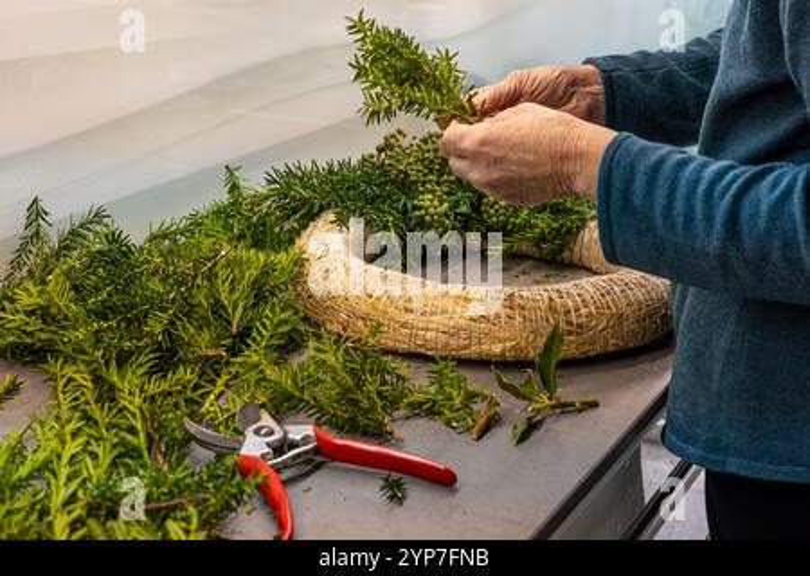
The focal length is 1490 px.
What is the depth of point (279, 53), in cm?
150.4
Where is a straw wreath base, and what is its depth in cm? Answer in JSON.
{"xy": [483, 308], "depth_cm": 119.4}
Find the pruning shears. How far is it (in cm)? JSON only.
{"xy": [303, 447], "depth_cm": 104.0}
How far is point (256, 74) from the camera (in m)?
1.480
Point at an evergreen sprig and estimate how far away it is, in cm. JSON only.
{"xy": [405, 76], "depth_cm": 122.5}
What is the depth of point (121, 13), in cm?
132.0
